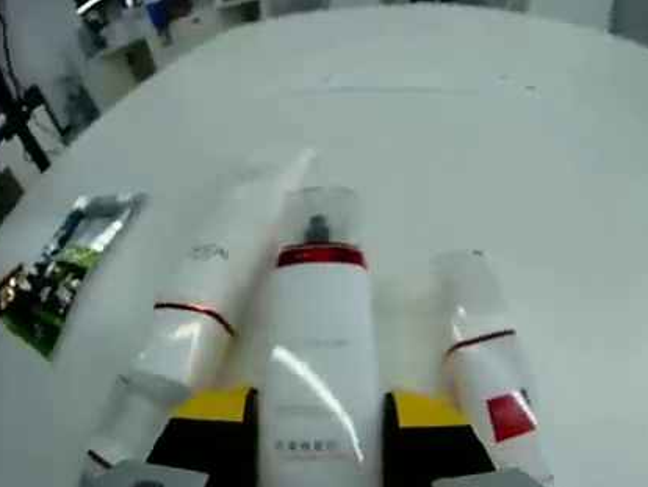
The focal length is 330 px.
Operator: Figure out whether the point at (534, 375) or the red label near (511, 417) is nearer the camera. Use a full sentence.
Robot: Between the red label near (511, 417) and the point at (534, 375), the one that comes first in depth is the red label near (511, 417).
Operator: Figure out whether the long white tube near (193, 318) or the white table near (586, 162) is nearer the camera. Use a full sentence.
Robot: Between the white table near (586, 162) and the long white tube near (193, 318), the one that comes first in depth is the long white tube.
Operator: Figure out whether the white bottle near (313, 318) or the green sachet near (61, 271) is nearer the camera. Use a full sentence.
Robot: Between the green sachet near (61, 271) and the white bottle near (313, 318), the one that comes first in depth is the white bottle.
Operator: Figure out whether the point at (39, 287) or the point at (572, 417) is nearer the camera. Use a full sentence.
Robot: Between the point at (572, 417) and the point at (39, 287), the one that comes first in depth is the point at (572, 417).
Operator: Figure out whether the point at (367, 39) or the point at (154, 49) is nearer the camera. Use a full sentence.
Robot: Between the point at (154, 49) and the point at (367, 39), the one that comes first in depth is the point at (367, 39).
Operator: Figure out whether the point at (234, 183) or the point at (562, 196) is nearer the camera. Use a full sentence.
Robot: Between the point at (562, 196) and the point at (234, 183), the one that comes first in depth is the point at (562, 196).
